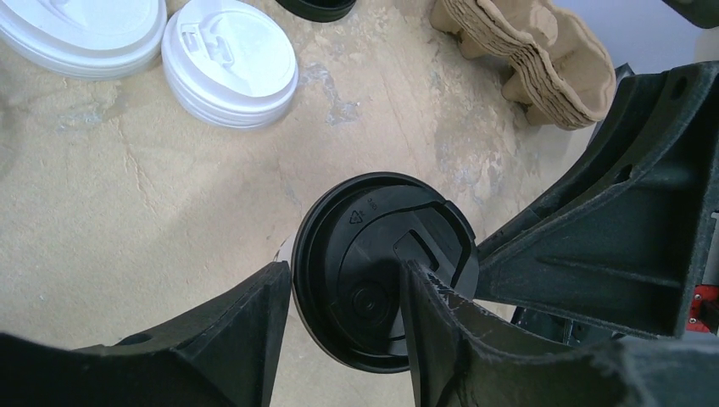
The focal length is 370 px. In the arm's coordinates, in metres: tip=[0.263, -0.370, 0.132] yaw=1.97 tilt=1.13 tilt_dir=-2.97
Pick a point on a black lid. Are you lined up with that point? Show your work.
Black lid: at (382, 222)
Spot straight below the gripper: (345, 268)
Error right in the picture ≈ 0.012 m
Error up in the picture ≈ 0.019 m
Picture right, in the arm's axes = (cos(yaw), sin(yaw)) = (cos(1.97), sin(1.97)) = (-0.389, 0.921)
Picture up, in the arm's axes = (-sin(yaw), cos(yaw)) = (-0.921, -0.389)
Move = error right × picture right + error up × picture up = 0.012 × (-0.389, 0.921) + 0.019 × (-0.921, -0.389) = (-0.022, 0.004) m
Target = tip + move = (0.263, -0.370) + (-0.022, 0.004) = (0.241, -0.366) m
Distance to move = √((-0.022)² + 0.004²) = 0.022 m
Lined up (within 0.02 m)? 0.022 ≥ 0.02, so no
